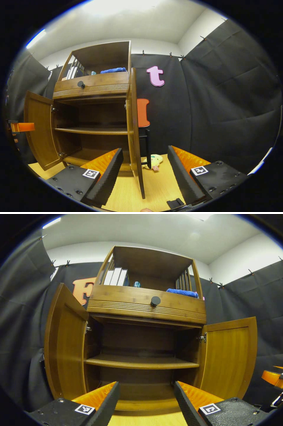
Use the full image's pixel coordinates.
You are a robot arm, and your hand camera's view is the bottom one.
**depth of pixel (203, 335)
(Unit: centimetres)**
46.0 centimetres

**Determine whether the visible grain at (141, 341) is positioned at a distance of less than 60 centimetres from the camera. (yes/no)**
No

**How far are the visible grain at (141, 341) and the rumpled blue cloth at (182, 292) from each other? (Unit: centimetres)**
45.7 centimetres

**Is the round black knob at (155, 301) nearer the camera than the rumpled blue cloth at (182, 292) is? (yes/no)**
Yes

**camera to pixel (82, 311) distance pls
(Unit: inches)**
12.8 inches

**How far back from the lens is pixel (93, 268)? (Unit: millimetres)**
918 millimetres

